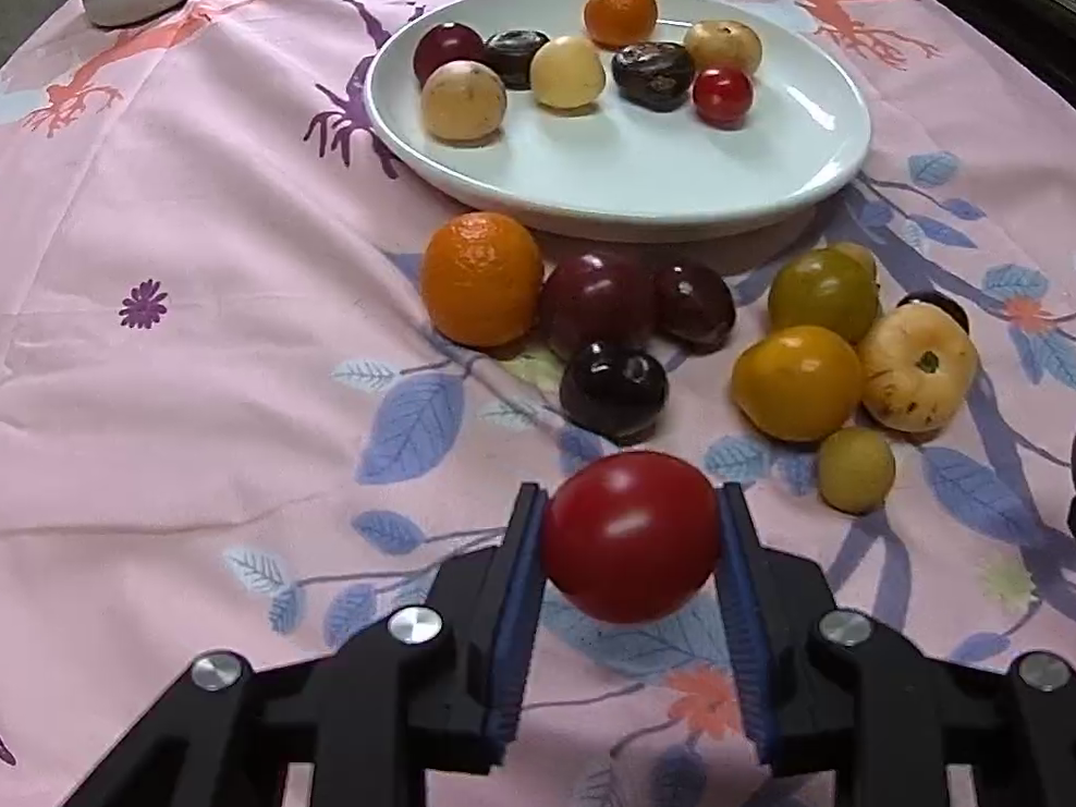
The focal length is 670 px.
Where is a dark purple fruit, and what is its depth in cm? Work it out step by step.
Location: (612, 388)
Endpoints: (566, 370), (661, 410)
Size in pixels = sqrt((661 - 566)**2 + (410 - 370)**2) = 103 px
Actual size ~ 3.1 cm
Distance from the camera = focal length * actual size / size in pixels = 670 * 3.1 / 103 = 20.2 cm
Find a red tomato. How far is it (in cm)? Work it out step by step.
Location: (630, 530)
Endpoints: (542, 537), (719, 537)
Size in pixels = 719 - 542 = 177 px
Actual size ~ 3.0 cm
Distance from the camera = focal length * actual size / size in pixels = 670 * 3.0 / 177 = 11.4 cm
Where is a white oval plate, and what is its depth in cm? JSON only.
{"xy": [624, 171], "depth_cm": 30.4}
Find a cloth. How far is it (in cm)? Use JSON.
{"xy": [134, 402], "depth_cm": 19.8}
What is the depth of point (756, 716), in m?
0.07
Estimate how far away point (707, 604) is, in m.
0.18
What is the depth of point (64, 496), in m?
0.17
